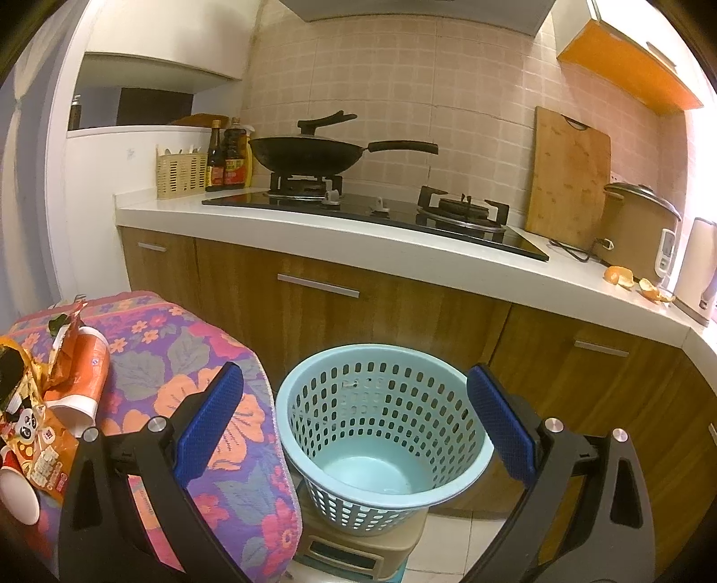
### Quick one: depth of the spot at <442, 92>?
approx. 28.1 inches

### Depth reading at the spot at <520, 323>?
approx. 14.3 inches

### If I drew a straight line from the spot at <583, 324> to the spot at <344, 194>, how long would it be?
approx. 31.1 inches

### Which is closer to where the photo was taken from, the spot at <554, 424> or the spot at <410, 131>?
the spot at <554, 424>

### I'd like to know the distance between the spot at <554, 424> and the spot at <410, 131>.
approx. 37.3 inches

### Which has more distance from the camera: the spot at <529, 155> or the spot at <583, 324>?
the spot at <529, 155>

